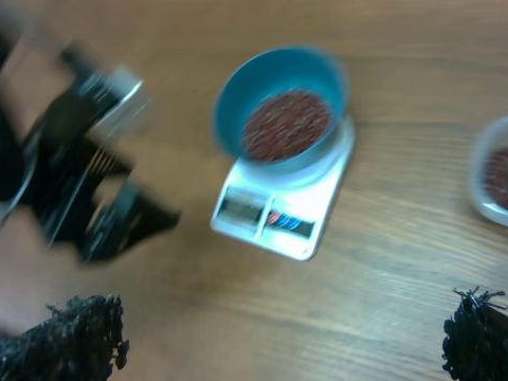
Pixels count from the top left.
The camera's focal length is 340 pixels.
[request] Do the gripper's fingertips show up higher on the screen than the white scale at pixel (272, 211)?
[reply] No.
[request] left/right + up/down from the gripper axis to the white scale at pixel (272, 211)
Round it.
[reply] Left: 0.02 m / down: 0.14 m.
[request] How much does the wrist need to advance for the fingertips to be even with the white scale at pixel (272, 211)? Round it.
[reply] ~0.33 m.
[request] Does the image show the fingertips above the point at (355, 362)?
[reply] Yes.
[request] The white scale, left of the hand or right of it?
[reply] Left.
